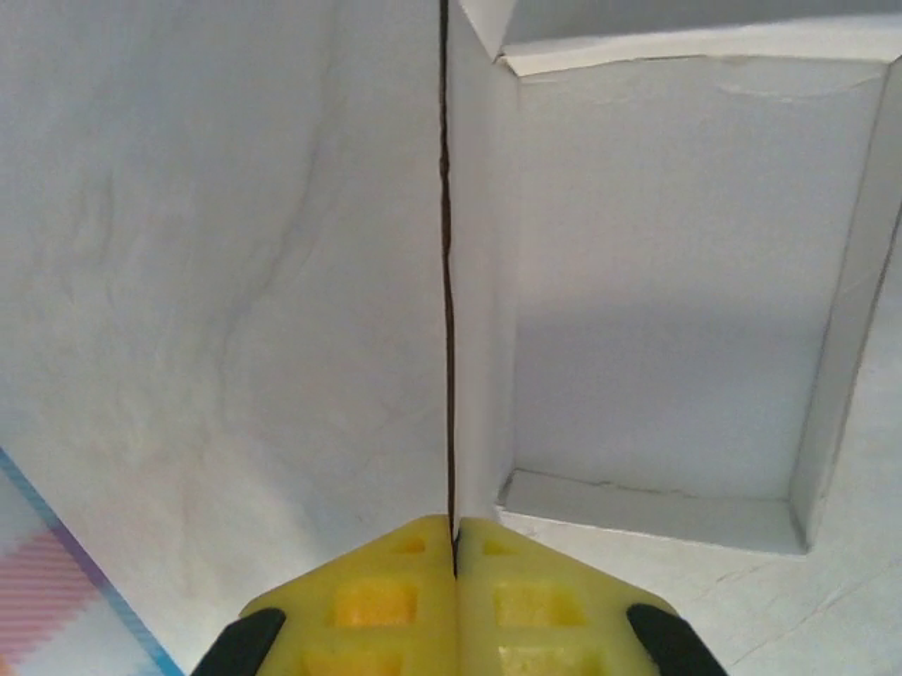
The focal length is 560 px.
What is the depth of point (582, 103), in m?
0.22
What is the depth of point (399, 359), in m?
0.30
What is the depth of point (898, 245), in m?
0.20
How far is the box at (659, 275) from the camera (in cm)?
21.6
